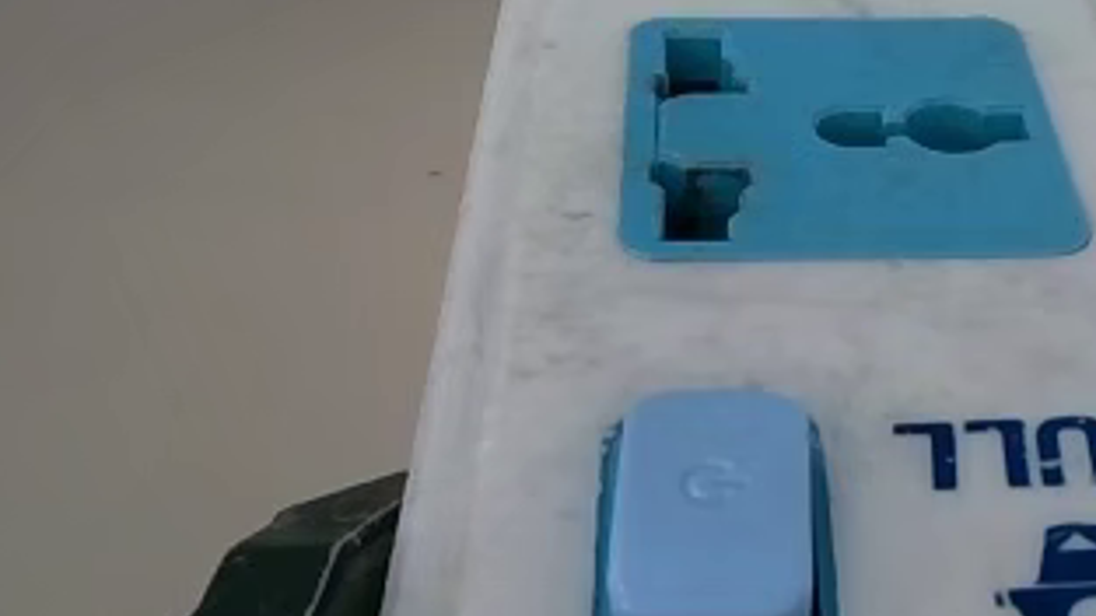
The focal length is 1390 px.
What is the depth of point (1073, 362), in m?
0.09
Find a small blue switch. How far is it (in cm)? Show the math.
Pixel: (712, 533)
Edge pixels: (607, 533), (814, 533)
Span in the image = 814 - 607 = 207 px
Actual span ≈ 1.1 cm
Distance = focal length × actual span / span in the image = 1390 × 1.1 / 207 = 7.4 cm
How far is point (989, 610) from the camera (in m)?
0.07
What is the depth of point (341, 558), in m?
0.08
